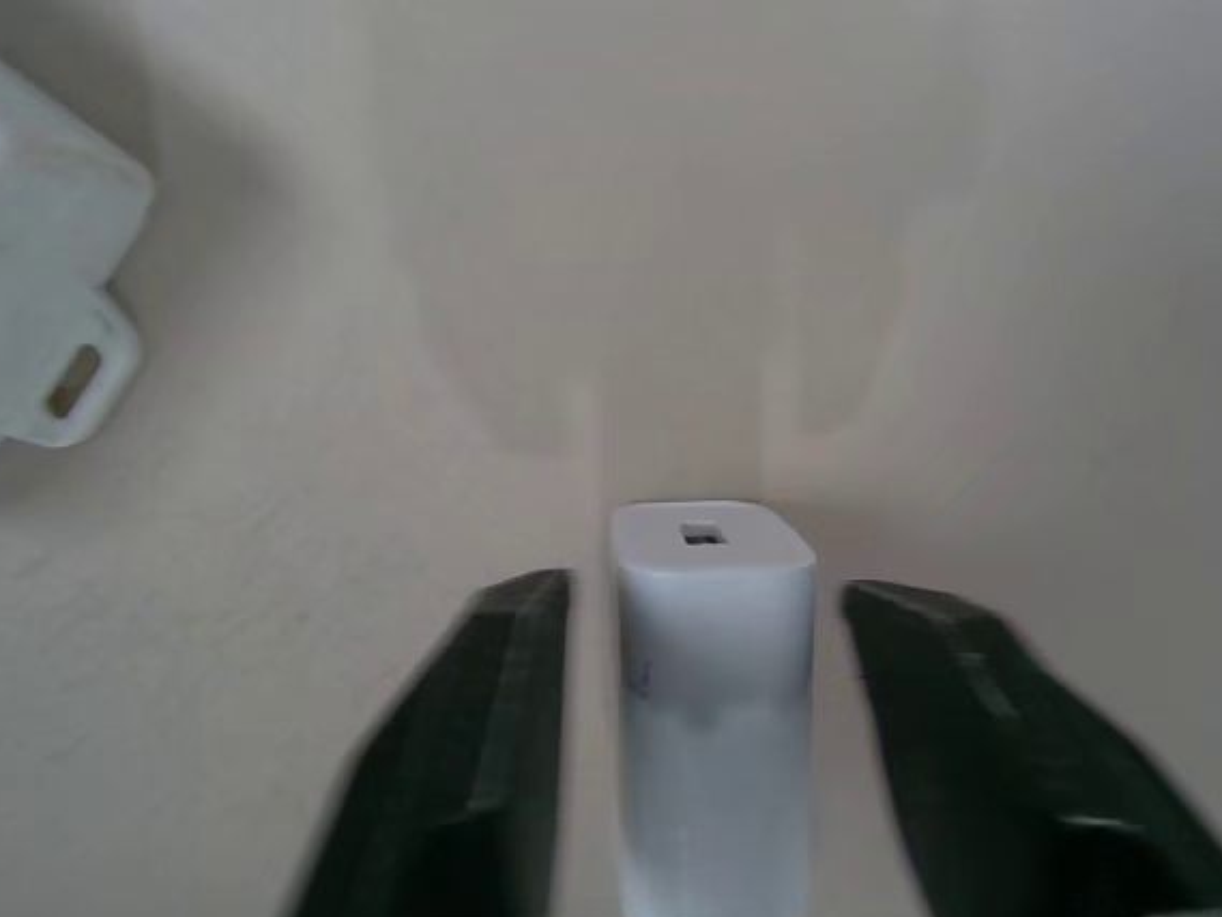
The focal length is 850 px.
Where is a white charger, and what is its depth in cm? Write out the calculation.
Position in the image: (711, 711)
Endpoints: (619, 727), (810, 722)
Span in pixels = √((810 − 619)² + (727 − 722)²) = 191 px
Real span ≈ 2.2 cm
Distance from the camera = focal length × real span / span in pixels = 850 × 2.2 / 191 = 9.8 cm
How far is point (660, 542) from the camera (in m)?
0.103
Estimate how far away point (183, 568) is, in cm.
12.3
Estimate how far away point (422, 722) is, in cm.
6.9
